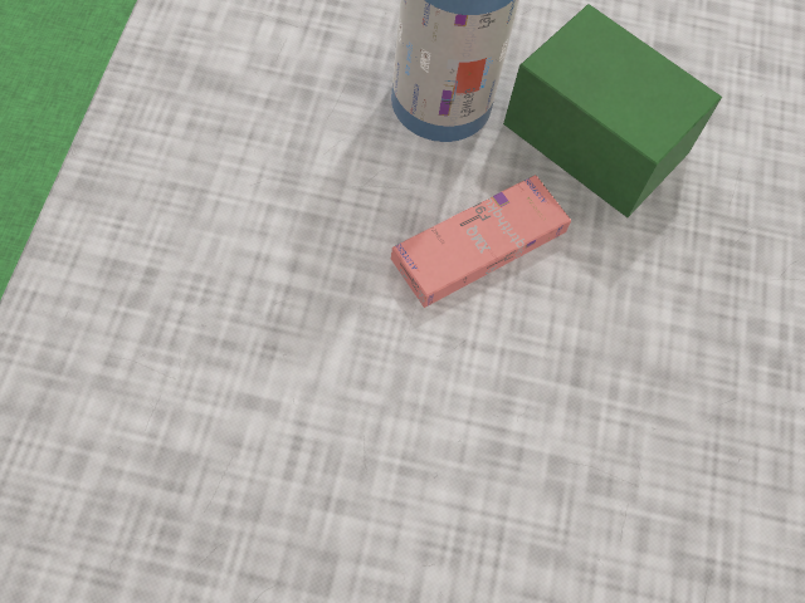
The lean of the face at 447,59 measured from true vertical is 0 deg.
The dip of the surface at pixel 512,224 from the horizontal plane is 0 deg.
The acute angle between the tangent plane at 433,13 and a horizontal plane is 90 deg.
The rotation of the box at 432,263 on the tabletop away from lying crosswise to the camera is 32 deg.
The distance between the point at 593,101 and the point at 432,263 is 12 centimetres.
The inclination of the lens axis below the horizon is 64 deg.
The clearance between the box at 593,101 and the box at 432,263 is 2 centimetres.
